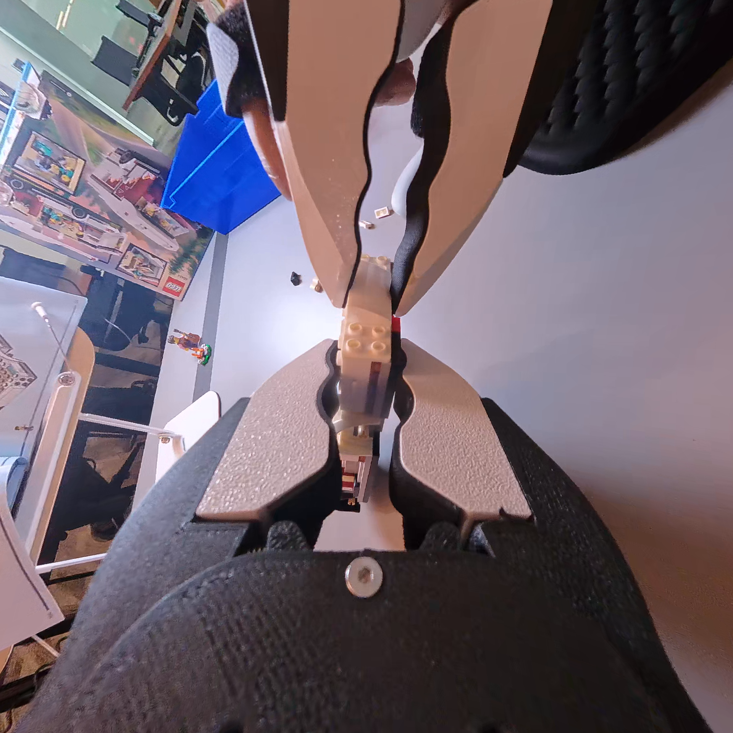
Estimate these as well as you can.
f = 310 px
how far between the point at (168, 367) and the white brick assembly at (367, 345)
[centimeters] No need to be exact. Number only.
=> 59
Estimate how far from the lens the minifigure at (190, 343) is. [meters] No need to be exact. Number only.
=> 0.51
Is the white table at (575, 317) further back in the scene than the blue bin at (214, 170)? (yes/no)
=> No
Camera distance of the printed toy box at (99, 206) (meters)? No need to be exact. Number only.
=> 0.49
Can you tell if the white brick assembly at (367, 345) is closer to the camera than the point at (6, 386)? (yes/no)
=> Yes
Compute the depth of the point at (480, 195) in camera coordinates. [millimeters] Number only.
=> 99
